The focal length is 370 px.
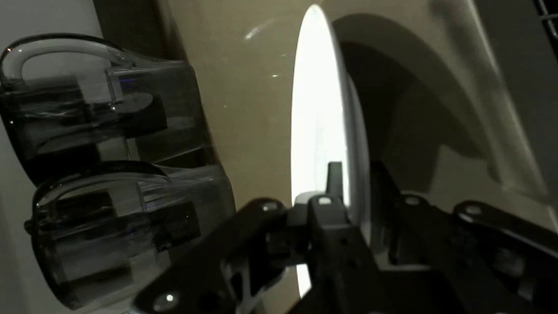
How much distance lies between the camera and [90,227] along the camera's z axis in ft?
1.66

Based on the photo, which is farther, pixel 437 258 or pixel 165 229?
pixel 165 229

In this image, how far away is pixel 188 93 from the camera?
0.60 meters

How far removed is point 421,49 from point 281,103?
171mm

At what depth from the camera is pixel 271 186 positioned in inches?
16.32

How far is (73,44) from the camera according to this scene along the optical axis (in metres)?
0.55

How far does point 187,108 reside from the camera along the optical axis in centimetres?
60.6

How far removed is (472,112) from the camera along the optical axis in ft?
0.53

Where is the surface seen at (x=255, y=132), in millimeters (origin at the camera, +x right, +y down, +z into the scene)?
(-27, -28, 416)

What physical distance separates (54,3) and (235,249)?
0.81 m

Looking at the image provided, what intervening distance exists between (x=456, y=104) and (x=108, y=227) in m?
0.48

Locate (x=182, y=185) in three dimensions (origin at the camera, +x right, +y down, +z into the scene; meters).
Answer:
(-0.142, 0.042, 0.550)

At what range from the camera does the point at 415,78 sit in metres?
0.18

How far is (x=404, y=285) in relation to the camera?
0.299ft

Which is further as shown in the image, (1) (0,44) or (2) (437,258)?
(1) (0,44)

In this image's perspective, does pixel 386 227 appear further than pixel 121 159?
No

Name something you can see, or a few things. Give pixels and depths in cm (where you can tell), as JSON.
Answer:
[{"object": "counter", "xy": [247, 96], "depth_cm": 41.1}, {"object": "plate", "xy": [316, 101]}]

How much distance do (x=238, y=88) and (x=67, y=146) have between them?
0.965 ft
